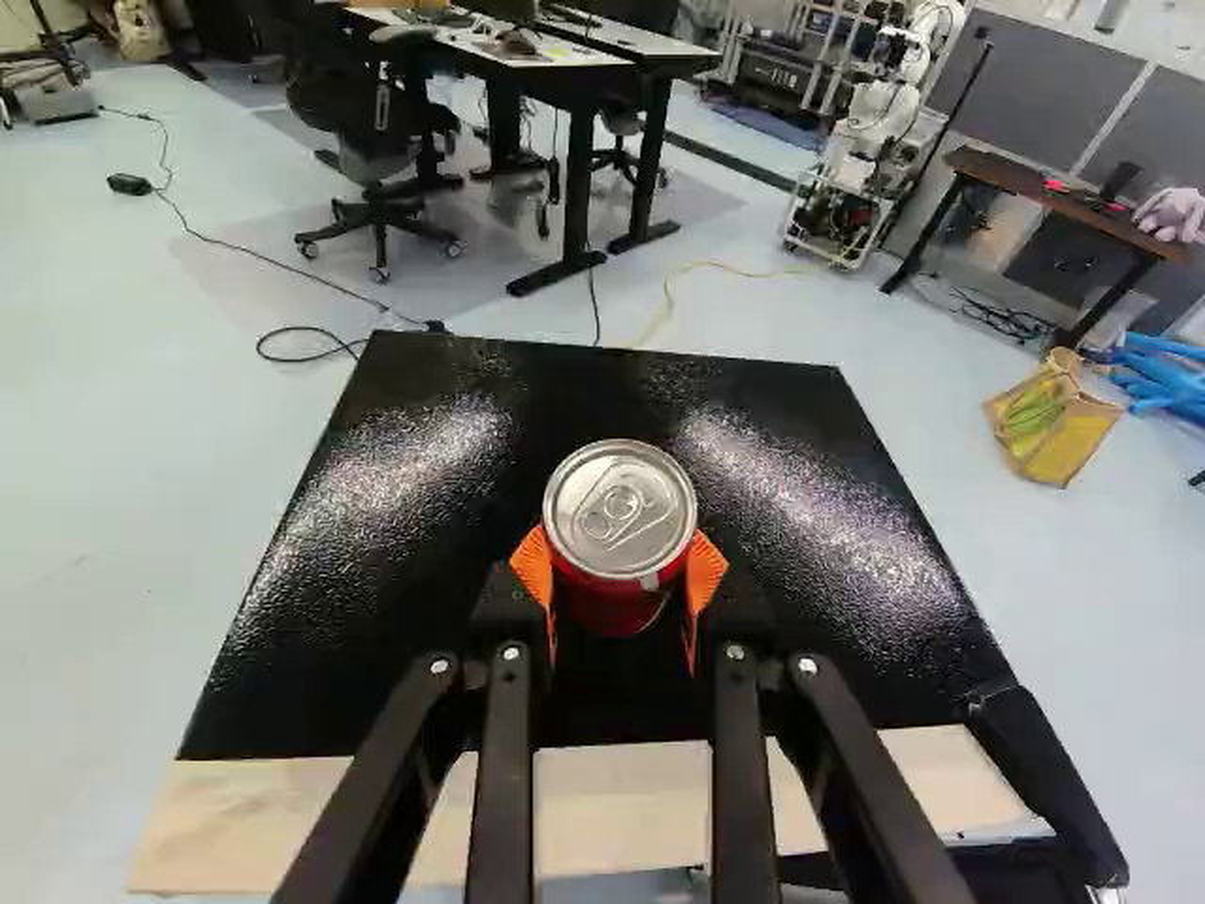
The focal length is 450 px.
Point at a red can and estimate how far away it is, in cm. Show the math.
Pixel: (622, 507)
Opposite edges: (548, 537), (690, 537)
Apparent size = 690 - 548 = 142 px
Physical size ≈ 5.2 cm
Distance from the camera = focal length × physical size / apparent size = 450 × 5.2 / 142 = 16.5 cm
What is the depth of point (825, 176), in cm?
238.1
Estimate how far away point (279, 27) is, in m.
1.29
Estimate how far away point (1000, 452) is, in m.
1.75
